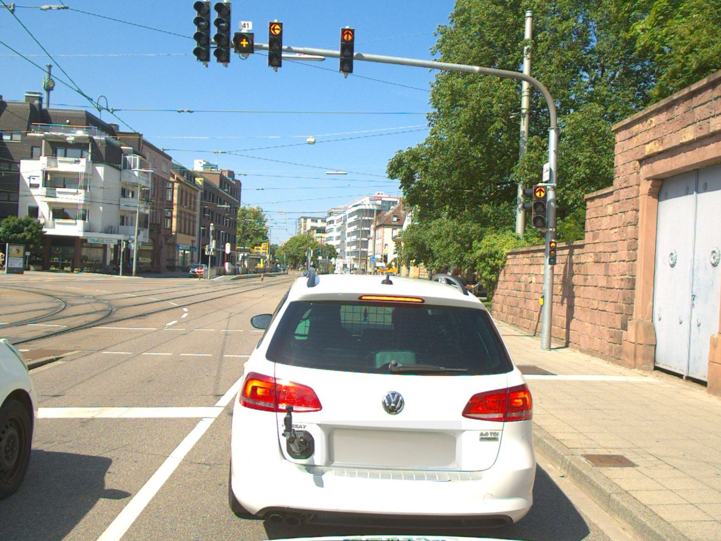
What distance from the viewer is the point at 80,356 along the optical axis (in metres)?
11.6

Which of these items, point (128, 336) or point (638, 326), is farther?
point (128, 336)

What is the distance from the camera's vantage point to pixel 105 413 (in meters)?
7.37

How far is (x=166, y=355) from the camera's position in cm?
1197

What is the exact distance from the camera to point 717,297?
9.73 meters

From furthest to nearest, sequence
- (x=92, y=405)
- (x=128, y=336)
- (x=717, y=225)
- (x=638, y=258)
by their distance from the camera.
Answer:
(x=128, y=336), (x=638, y=258), (x=717, y=225), (x=92, y=405)

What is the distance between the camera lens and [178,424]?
6792 mm

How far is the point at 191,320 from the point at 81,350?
741 centimetres

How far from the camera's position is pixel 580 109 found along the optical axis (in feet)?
76.1

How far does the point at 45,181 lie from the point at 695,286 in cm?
6821

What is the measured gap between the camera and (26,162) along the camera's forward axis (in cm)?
6974

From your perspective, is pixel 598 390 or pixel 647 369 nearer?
pixel 598 390

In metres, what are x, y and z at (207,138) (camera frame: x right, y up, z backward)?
(-8.81, 7.28, -42.07)

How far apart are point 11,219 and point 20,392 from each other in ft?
219

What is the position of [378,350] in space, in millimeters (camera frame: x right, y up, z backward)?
(96, -396, -3794)

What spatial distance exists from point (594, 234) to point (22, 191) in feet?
220

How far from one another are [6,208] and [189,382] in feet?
226

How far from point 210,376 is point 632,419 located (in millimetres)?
5334

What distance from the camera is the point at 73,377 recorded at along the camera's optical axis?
31.6 ft

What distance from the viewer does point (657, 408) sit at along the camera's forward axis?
25.9 ft

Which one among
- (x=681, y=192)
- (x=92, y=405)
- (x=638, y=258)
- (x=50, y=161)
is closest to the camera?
(x=92, y=405)

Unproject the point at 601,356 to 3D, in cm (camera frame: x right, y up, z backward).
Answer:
(438, -148, -1318)

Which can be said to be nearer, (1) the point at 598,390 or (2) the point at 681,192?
(1) the point at 598,390
